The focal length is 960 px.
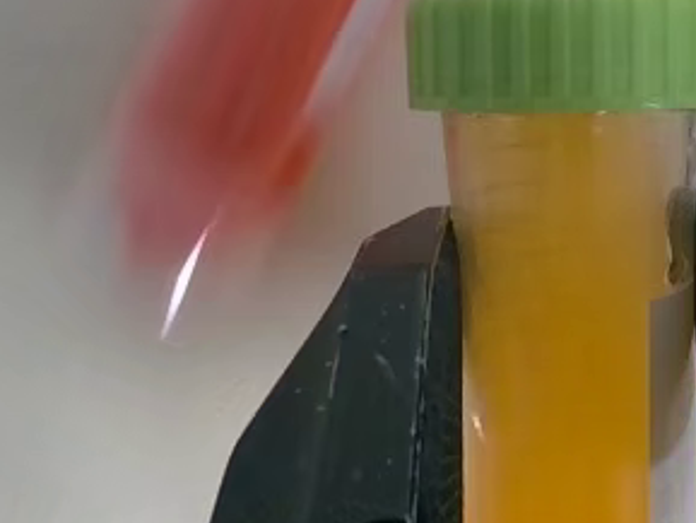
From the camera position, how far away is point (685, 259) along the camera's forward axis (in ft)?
0.29

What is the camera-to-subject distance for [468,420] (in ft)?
0.32

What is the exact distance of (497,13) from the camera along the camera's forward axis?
3.12 inches

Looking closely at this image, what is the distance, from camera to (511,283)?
88 millimetres

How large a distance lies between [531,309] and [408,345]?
19 millimetres

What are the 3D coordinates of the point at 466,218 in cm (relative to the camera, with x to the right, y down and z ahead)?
(1.1, -0.4, 9.1)

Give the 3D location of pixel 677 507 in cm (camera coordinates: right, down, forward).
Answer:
(3.3, 2.5, 9.5)

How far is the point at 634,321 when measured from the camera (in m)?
0.09

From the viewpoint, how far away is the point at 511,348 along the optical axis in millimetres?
90

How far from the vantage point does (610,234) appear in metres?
0.08

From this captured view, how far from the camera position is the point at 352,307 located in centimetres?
7.9

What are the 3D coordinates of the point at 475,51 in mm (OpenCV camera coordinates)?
(11, -18, 81)

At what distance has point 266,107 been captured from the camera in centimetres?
13.5
